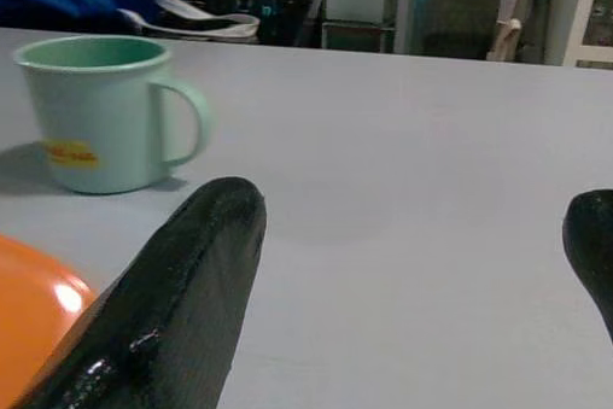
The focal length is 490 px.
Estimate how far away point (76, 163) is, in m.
0.275
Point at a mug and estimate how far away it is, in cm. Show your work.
Location: (97, 86)
Edge pixels: (41, 130), (186, 84)
Apparent size = √((186 - 41)² + (130 - 84)²) = 152 px
Physical size ≈ 8.5 cm
Distance from the camera = focal length × physical size / apparent size = 490 × 8.5 / 152 = 27.4 cm
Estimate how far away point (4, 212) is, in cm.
26.3
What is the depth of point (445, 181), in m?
0.336
